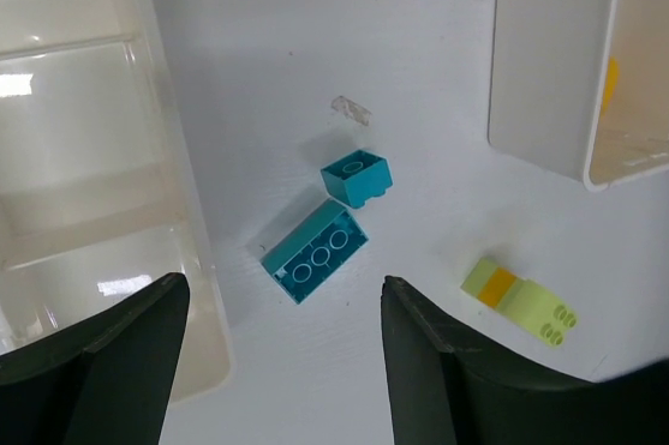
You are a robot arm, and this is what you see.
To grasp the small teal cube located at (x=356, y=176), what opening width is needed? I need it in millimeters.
roughly 41 millimeters
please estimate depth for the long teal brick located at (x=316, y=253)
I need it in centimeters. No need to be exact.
Close to 30 centimeters.
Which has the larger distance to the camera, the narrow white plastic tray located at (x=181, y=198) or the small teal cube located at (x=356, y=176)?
My answer is the small teal cube.
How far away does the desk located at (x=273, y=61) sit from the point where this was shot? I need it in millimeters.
Estimated at 270 millimeters.
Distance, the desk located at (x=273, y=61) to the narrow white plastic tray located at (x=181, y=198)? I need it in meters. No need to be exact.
0.11 meters or so.
